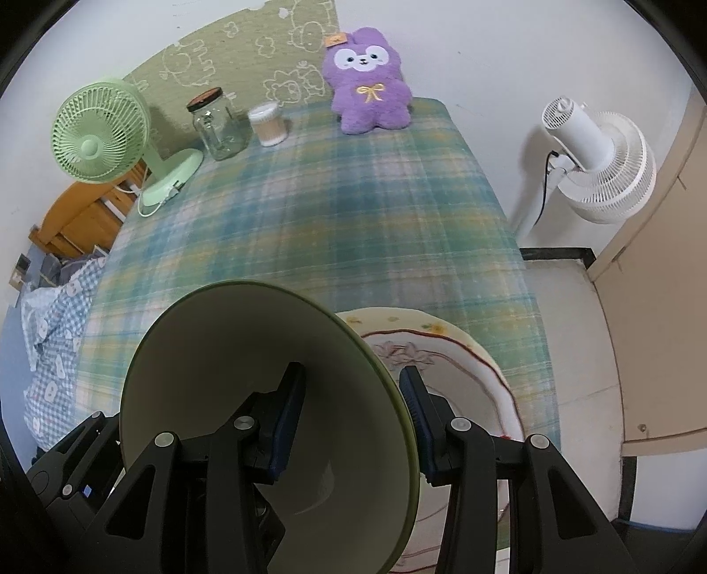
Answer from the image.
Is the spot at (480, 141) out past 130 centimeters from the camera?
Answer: Nope
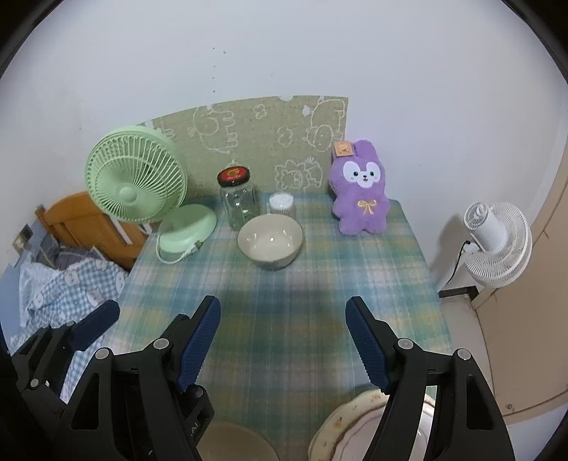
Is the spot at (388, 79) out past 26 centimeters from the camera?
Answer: Yep
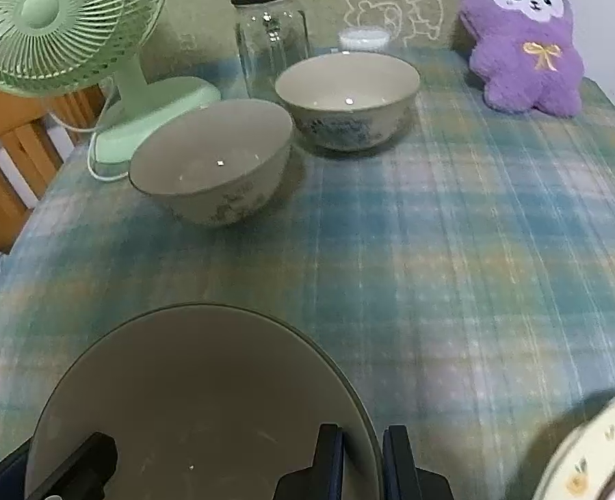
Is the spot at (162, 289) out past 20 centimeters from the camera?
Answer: Yep
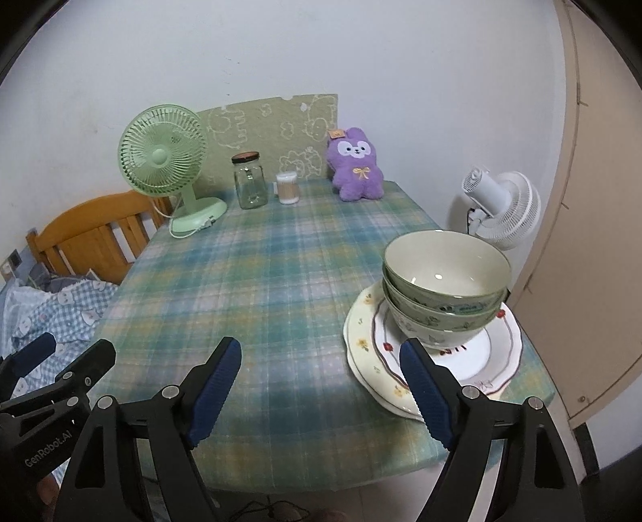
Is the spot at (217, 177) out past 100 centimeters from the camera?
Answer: Nope
